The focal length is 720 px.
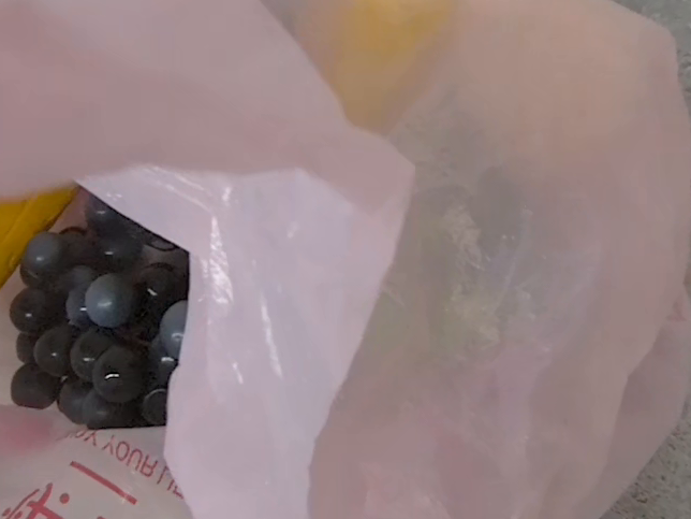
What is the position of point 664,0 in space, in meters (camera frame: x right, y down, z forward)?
(0.135, -0.102, 0.286)

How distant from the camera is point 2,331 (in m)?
0.30

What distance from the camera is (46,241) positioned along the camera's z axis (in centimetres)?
30.2

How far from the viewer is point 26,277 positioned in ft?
0.99

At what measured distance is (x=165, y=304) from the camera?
0.28 m

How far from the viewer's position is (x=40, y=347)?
288 mm

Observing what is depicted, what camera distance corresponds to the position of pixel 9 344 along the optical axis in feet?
0.97

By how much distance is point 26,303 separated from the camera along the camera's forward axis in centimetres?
30.0

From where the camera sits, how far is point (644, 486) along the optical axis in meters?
0.24
